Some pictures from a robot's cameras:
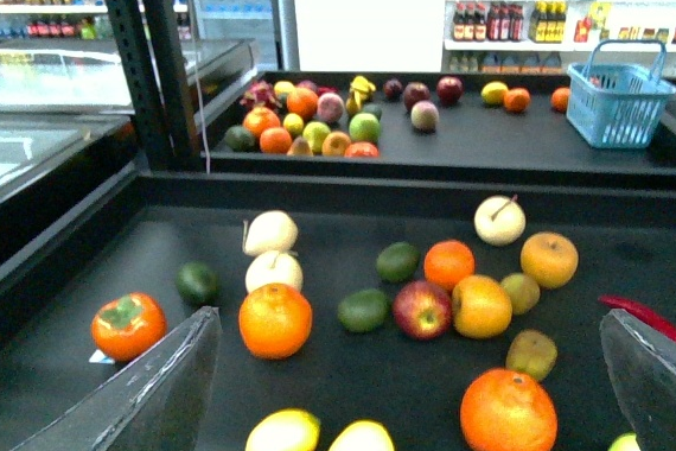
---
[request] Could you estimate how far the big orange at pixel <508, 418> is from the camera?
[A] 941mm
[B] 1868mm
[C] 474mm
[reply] C
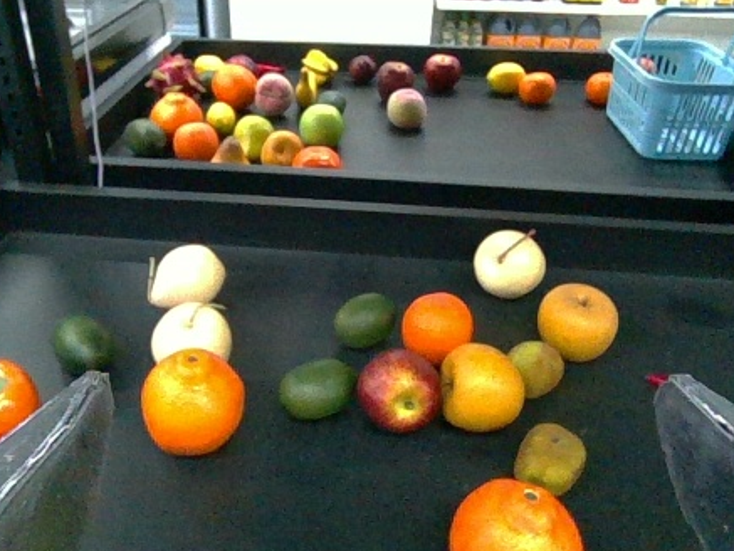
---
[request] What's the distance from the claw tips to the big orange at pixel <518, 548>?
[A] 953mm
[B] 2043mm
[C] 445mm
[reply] C
